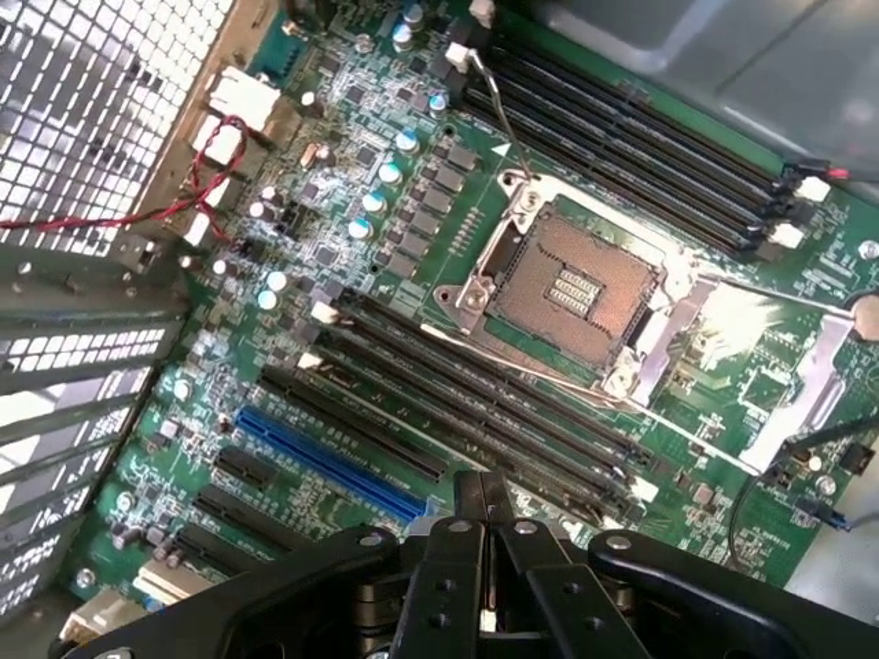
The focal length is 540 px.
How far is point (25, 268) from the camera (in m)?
0.167
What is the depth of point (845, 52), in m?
0.160
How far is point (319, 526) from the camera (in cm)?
24.1
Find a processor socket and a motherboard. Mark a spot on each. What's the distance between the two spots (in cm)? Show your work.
Processor socket: pixel (577, 282), depth ≈ 22.8 cm
Motherboard: pixel (412, 295), depth ≈ 23.3 cm
Difference in the image plane ≈ 7.0 cm
Depth difference = 23.3 - 22.8 = 0.5 cm
Straight-line distance = √(difference in the image plane² + depth difference²) = √(7.0² + 0.5²) = 7.0 cm
